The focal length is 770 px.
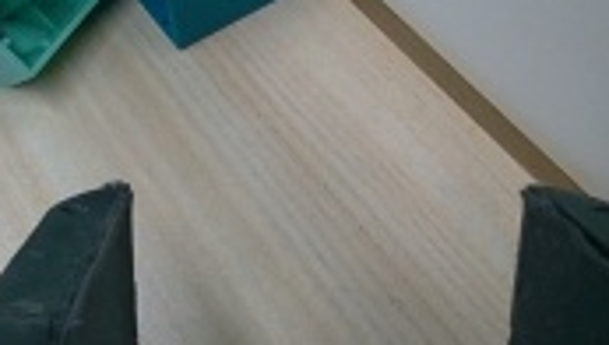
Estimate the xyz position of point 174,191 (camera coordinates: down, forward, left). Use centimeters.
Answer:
(0.4, 14.1, 2.4)

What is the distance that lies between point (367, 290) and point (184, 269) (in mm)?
32

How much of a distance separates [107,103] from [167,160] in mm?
19

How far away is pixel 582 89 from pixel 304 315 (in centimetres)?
5.6

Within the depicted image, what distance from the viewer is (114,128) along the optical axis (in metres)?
0.148

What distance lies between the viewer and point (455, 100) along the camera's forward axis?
0.501ft

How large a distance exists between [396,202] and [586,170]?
3.5 centimetres

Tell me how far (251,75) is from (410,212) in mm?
43

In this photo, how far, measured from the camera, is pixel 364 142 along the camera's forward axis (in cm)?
14.7

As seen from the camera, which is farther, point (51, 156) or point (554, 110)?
point (51, 156)

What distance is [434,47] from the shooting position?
5.70 inches

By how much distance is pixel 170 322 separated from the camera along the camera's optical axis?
0.128m

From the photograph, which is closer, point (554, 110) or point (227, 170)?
point (554, 110)

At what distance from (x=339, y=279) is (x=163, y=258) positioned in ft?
0.102

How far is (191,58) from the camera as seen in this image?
0.158 meters

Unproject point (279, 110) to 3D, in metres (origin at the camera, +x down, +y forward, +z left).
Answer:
(-0.012, 0.151, 0.005)

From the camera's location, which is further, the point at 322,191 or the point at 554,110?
the point at 322,191

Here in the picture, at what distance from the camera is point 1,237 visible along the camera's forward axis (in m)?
0.136

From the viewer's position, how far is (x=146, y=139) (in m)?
0.147

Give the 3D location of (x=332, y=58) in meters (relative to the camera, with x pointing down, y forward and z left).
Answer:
(-0.023, 0.158, -0.005)

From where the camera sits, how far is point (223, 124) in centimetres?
14.9
